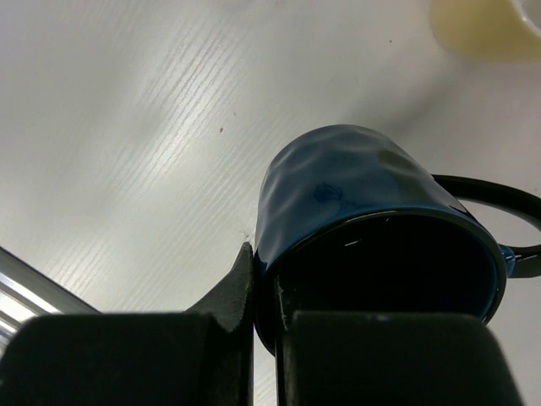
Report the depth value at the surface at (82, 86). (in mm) ~240mm
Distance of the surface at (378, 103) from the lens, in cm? ~23.0cm
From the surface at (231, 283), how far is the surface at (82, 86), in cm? ~22.0cm
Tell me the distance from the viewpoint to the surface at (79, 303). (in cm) ~30.4cm
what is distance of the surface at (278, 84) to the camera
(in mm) ~231mm
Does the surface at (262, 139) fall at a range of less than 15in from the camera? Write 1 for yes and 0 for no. 1
